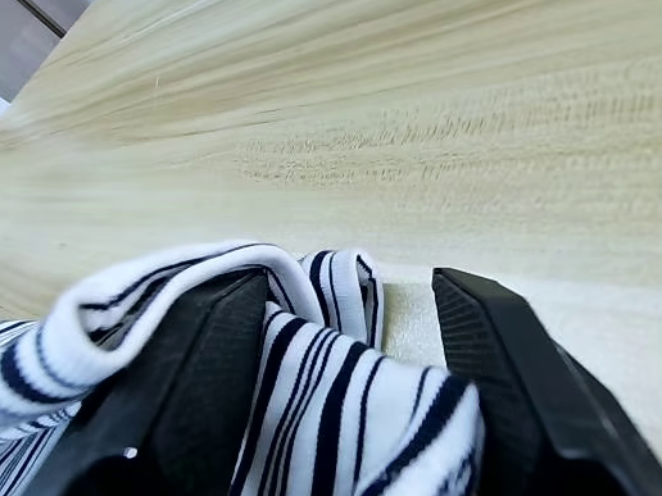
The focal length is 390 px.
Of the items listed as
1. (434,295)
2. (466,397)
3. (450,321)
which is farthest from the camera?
(434,295)

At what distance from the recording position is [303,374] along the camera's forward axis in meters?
0.09

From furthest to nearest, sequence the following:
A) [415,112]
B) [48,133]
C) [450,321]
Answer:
[48,133]
[415,112]
[450,321]

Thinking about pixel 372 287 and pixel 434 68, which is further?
pixel 434 68

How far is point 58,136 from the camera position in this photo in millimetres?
367

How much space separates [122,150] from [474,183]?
9.57 inches

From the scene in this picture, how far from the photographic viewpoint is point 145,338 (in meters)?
0.07

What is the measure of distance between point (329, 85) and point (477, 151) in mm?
91

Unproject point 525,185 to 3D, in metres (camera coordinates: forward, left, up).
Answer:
(0.110, -0.056, 0.018)

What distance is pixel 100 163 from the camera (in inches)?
11.04

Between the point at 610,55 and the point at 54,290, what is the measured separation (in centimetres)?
26.8

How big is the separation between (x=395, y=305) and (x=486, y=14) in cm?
12.4

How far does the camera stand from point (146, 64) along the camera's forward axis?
339 mm

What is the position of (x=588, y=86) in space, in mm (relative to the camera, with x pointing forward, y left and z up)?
(113, -77, 49)

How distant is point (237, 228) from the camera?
0.17 meters

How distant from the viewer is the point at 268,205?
166 mm

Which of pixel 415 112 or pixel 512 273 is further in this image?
pixel 415 112

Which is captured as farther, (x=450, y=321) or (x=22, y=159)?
(x=22, y=159)

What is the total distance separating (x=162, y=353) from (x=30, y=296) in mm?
217

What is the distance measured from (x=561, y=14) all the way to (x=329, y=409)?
0.489 ft

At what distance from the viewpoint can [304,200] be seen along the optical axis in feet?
0.51

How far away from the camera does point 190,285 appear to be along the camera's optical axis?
0.08 metres

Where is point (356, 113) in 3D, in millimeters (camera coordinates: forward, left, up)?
(166, -11, 57)
